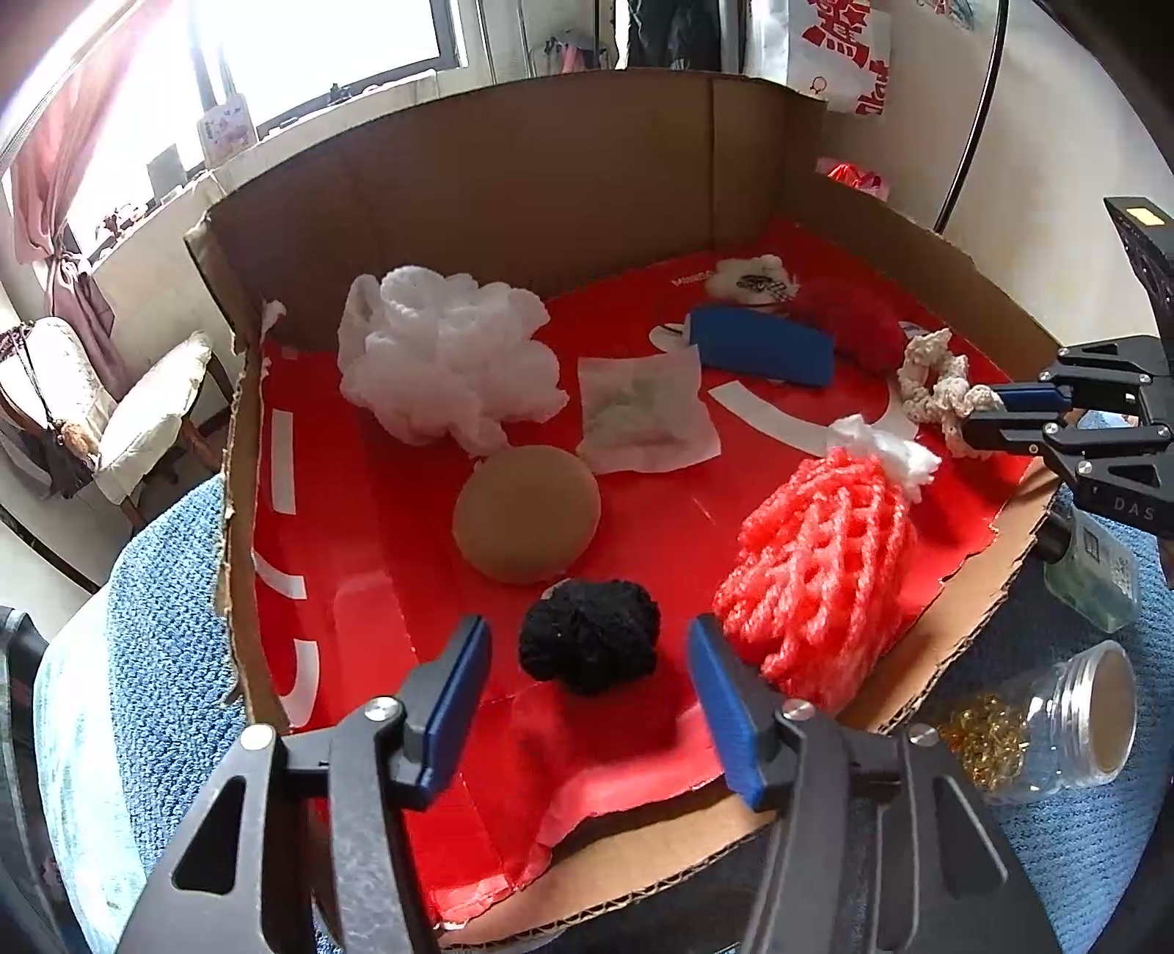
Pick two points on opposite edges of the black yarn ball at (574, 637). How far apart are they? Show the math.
True size: about 3.9 cm
Endpoints: (519, 636), (657, 639)
Size in pixels = sqrt((657 - 519)^2 + (639 - 636)^2) = 138 px
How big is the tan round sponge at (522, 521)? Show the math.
True size: about 5.6 cm
Endpoints: (496, 581), (557, 447)
Size in pixels = sqrt((557 - 496)^2 + (581 - 447)^2) = 147 px
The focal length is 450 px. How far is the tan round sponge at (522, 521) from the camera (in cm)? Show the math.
Depth = focal length * true size / size in pixels = 450 * 5.6 / 147 = 17.1 cm
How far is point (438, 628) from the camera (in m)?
0.139
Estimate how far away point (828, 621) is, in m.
0.090
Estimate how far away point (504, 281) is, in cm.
23.1
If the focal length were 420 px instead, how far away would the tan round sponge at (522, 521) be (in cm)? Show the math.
Depth = focal length * true size / size in pixels = 420 * 5.6 / 147 = 16.0 cm
